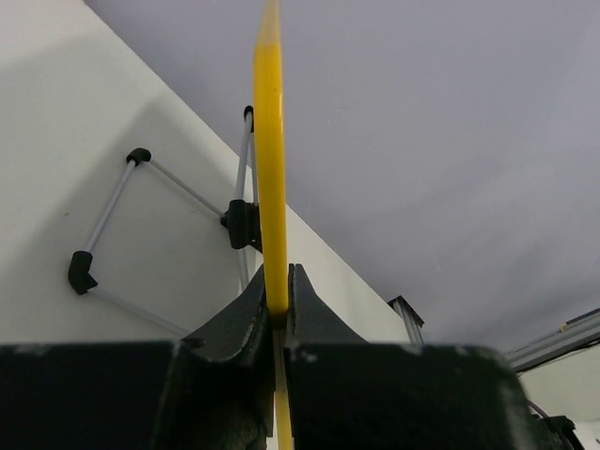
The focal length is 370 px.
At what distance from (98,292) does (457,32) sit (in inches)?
19.58

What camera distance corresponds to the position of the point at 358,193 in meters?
0.60

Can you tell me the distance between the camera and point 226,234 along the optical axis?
1.202 feet

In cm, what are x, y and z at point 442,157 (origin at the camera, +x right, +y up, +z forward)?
(22.1, 10.9, 56.4)

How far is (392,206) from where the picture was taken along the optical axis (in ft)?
2.01

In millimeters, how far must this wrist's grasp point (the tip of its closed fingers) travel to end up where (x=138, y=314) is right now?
129

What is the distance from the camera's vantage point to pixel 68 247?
0.708 ft

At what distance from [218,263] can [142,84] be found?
0.743ft

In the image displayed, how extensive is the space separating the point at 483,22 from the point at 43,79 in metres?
0.49

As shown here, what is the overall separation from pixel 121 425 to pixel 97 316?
0.20 m

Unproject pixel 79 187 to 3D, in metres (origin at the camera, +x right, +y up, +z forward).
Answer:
(-0.149, 0.029, 0.249)

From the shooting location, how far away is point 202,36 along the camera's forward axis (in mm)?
458

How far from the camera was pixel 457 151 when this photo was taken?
558 mm

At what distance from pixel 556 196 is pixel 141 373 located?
2.386 feet

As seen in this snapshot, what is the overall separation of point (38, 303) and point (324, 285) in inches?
13.84

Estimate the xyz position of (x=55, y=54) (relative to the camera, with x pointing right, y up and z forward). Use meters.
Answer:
(-0.205, 0.147, 0.307)

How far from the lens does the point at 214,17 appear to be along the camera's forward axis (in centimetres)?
44.6

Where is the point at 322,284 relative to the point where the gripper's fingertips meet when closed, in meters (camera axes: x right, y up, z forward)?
(0.038, -0.056, 0.339)

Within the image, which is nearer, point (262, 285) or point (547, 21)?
point (262, 285)

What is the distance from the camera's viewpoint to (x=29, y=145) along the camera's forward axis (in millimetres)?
234

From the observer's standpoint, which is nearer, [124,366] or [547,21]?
[124,366]

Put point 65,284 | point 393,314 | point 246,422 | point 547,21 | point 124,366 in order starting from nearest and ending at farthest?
point 124,366 → point 246,422 → point 65,284 → point 547,21 → point 393,314

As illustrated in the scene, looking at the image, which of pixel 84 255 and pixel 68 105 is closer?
pixel 84 255

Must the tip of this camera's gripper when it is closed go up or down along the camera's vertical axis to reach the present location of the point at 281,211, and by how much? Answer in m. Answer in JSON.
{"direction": "up", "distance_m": 0.021}

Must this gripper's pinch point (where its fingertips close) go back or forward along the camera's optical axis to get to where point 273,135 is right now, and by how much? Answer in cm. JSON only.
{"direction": "back", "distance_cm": 7.7}

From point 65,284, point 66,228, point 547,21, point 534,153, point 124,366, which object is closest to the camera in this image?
point 124,366

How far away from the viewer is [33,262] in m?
0.19
